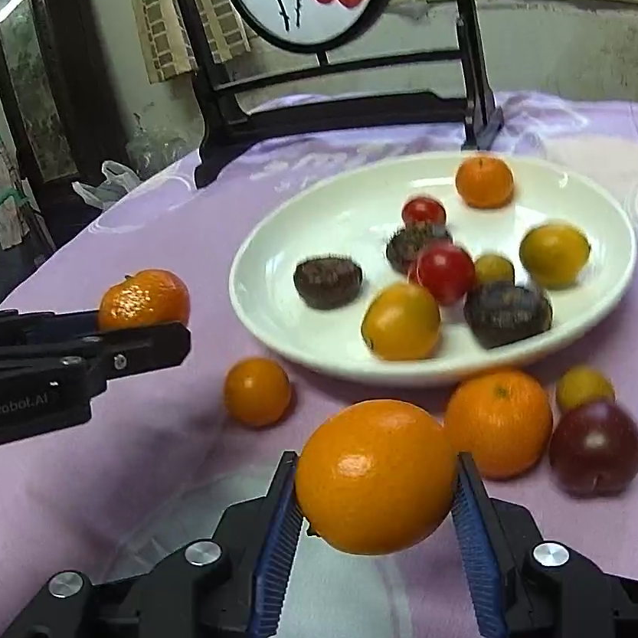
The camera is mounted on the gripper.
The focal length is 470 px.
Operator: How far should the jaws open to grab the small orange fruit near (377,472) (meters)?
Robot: 0.037 m
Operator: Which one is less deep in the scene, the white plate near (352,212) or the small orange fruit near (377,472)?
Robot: the small orange fruit
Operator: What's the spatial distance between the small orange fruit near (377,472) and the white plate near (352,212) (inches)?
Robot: 12.0 in
